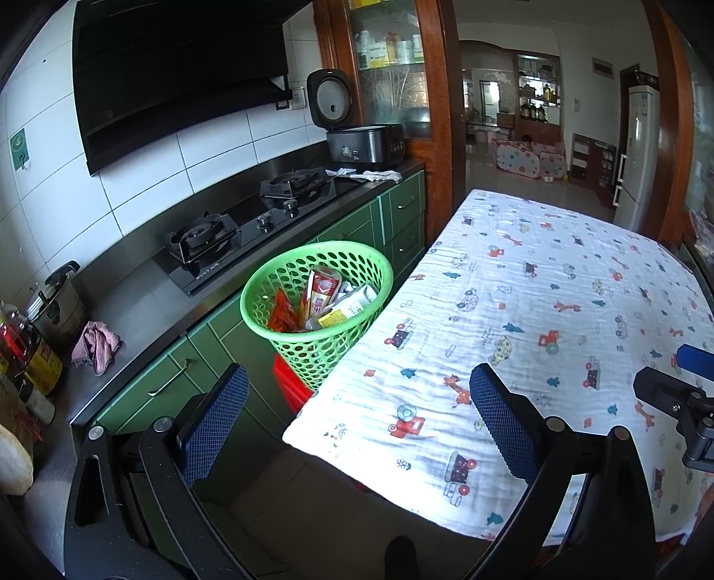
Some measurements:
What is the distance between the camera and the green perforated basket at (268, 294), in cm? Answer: 53.8 centimeters
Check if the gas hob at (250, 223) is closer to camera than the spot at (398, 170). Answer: Yes
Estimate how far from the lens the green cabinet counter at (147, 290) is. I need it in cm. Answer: 60.2 centimeters
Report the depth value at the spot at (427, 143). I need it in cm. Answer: 113.2 centimeters
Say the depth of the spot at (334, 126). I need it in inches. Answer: 42.8 inches
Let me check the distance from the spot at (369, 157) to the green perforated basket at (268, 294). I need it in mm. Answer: 747 millimeters
